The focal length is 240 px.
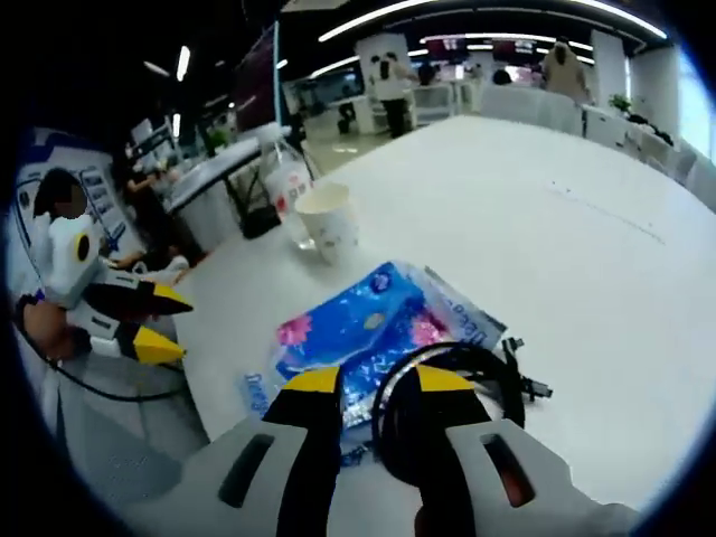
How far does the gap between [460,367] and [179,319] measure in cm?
38.9

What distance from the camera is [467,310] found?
175mm

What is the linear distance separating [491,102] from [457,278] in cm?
102.0

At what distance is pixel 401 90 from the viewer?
2.480 meters

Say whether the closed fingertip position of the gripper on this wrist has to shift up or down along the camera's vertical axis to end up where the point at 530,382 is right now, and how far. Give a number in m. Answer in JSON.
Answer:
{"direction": "down", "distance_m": 0.026}

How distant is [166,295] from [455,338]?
27.1cm

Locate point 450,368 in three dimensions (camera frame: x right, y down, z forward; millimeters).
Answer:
(58, 75, 149)

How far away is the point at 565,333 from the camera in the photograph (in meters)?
0.150

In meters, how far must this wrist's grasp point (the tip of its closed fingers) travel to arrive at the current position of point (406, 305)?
0.055

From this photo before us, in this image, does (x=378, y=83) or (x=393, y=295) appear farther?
(x=378, y=83)

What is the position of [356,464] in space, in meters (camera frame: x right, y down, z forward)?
(-0.009, 0.141, 0.120)

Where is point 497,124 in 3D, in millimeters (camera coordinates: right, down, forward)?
(479, -514, 681)

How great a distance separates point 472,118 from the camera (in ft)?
2.621

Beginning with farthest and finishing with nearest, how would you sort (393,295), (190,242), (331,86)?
1. (331,86)
2. (190,242)
3. (393,295)

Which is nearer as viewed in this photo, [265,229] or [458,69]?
[265,229]

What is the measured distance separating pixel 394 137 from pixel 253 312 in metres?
3.382

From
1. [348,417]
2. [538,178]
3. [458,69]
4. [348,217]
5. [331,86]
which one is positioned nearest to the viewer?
[348,417]

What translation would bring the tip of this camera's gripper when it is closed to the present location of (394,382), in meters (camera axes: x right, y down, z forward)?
(0.007, 0.030, 0.026)

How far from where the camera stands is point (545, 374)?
134 mm

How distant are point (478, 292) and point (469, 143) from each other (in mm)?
496

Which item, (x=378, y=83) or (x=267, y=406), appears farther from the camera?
(x=378, y=83)

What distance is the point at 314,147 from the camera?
386.2 centimetres

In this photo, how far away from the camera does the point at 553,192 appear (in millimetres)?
303

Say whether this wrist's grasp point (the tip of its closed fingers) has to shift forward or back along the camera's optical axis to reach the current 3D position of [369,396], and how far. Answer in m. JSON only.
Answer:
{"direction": "forward", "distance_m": 0.023}

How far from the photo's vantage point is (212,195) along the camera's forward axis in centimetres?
129.9

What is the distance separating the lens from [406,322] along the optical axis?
0.179 metres

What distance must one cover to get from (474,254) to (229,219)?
5.637 ft
